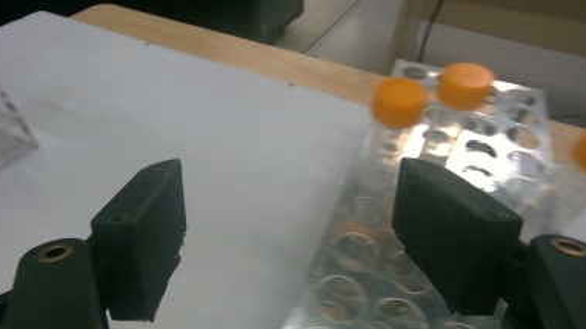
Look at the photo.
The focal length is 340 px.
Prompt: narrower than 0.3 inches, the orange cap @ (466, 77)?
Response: No.

